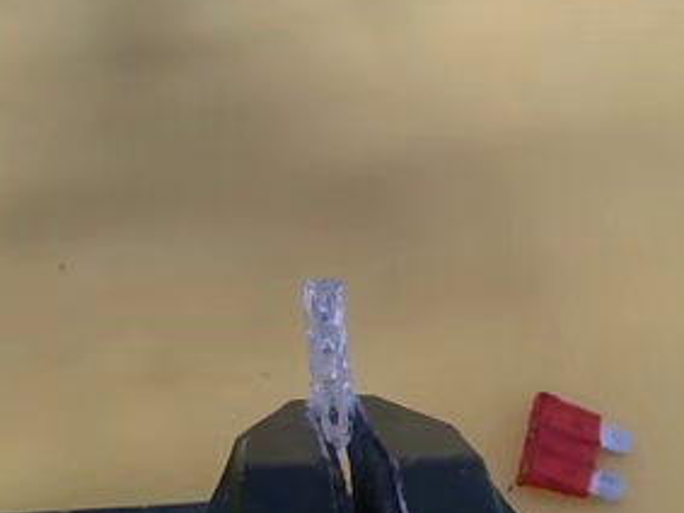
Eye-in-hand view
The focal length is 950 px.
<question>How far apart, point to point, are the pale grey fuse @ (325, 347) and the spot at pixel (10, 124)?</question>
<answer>About 15.4 cm, straight-line.</answer>
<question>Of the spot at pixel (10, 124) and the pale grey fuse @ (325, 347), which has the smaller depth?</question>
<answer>The pale grey fuse @ (325, 347) is closest.</answer>
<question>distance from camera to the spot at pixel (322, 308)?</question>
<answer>I'd estimate 11.8 cm.</answer>
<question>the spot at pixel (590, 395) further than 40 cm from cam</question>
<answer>no</answer>
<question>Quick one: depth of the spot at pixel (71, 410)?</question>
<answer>The spot at pixel (71, 410) sits about 18.6 cm away.</answer>
